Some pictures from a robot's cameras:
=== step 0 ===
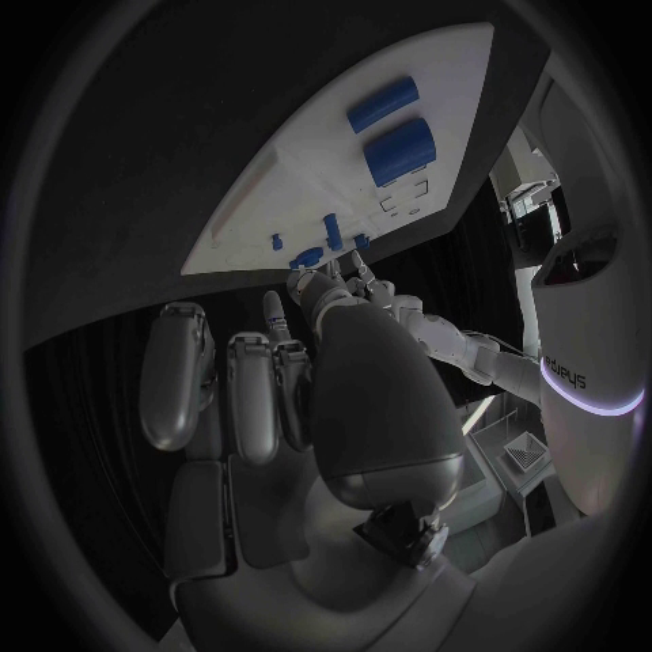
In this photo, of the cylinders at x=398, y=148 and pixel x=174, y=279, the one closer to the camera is the cylinders at x=398, y=148.
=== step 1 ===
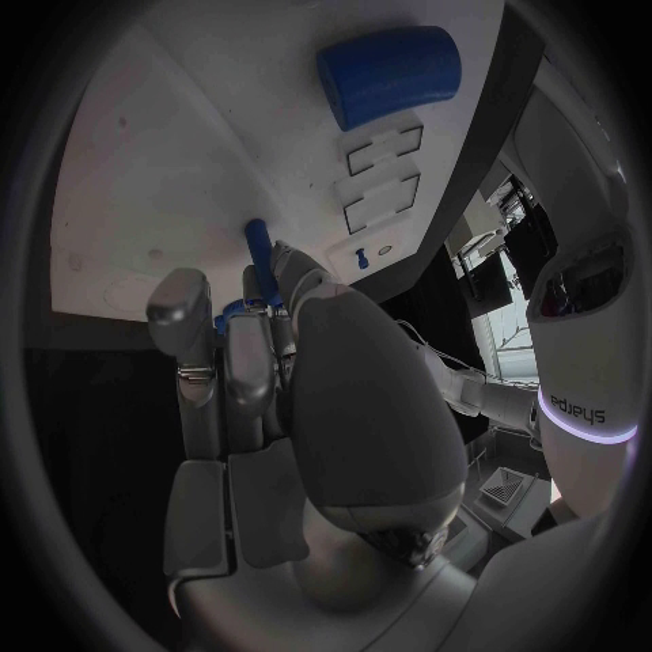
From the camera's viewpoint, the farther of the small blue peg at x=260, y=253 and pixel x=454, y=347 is pixel x=454, y=347.
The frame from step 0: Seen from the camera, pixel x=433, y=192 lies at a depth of 0.253m.
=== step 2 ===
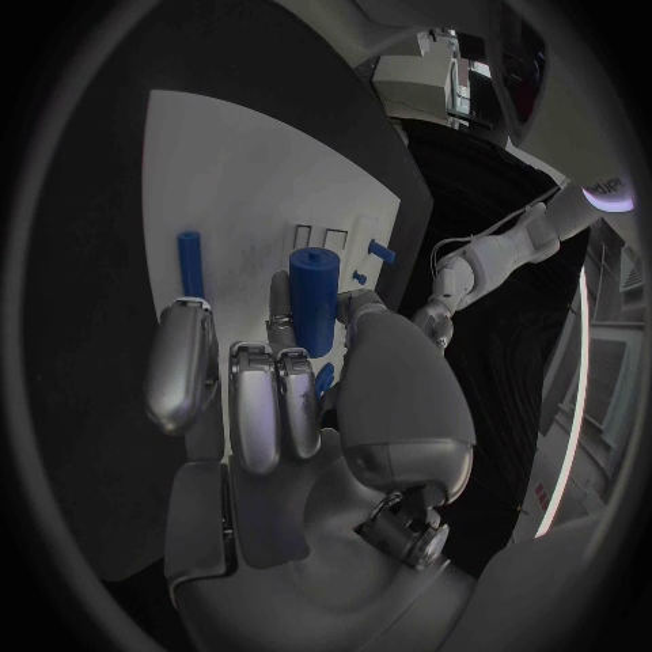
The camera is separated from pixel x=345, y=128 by 0.154m.
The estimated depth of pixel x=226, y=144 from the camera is 0.088m.
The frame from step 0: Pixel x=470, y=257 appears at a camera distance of 1.180m.
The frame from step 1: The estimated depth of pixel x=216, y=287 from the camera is 0.176m.
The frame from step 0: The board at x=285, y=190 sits 0.142m from the camera.
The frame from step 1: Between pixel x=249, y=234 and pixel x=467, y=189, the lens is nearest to pixel x=249, y=234.
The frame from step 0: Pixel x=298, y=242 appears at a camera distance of 0.279m.
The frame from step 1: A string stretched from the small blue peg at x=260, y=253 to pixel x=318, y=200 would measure 0.064m.
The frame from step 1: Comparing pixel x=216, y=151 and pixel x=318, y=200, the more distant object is pixel x=318, y=200.
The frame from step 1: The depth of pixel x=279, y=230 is 0.135m.
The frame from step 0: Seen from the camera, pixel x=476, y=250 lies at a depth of 1.140m.
